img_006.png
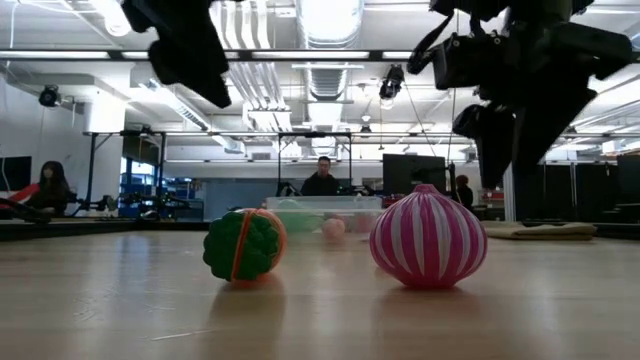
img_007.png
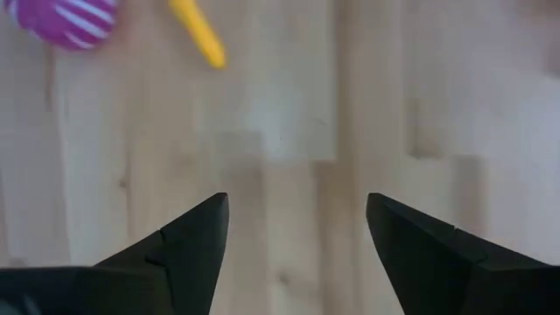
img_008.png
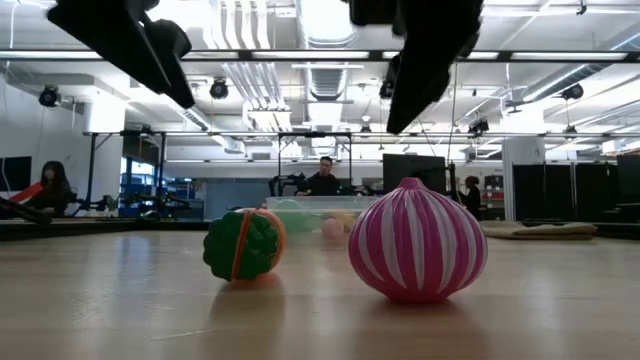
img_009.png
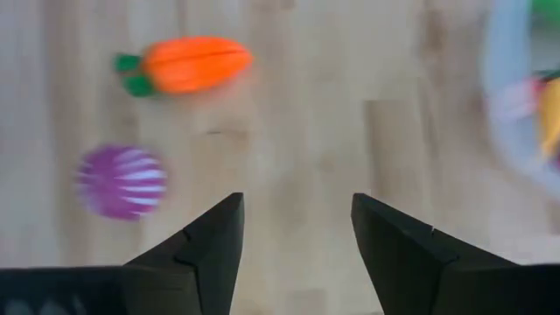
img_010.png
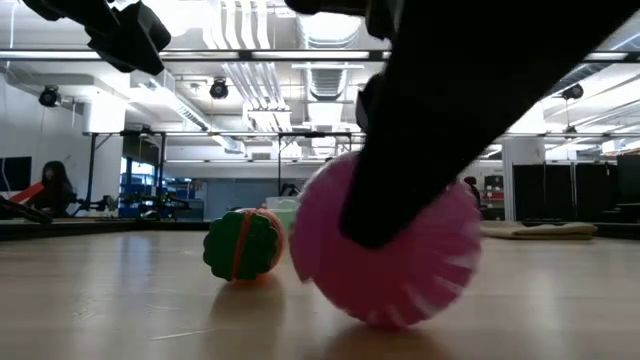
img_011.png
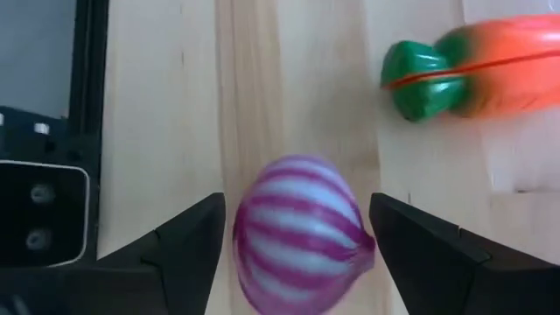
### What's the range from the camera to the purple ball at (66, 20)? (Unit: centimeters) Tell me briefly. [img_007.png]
Approximately 14.9 cm.

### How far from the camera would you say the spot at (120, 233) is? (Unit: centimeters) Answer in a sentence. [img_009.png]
That's 22.5 cm.

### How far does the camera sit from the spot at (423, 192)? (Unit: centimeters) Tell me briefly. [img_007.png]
17.1 cm from the camera.

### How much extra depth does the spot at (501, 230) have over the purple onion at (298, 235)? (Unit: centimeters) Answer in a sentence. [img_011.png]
It's 3.3 cm farther away.

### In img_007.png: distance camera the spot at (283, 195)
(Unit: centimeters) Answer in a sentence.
The camera is 17.8 cm from the spot at (283, 195).

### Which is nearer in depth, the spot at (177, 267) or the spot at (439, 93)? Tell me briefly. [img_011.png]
Closer: the spot at (177, 267)

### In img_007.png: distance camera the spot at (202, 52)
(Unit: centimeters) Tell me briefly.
Roughly 17.8 cm.

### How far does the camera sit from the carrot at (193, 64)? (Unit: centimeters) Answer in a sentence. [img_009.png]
That's 19.5 cm.

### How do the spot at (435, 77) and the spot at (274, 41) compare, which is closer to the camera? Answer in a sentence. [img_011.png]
The spot at (435, 77) is closer to the camera.

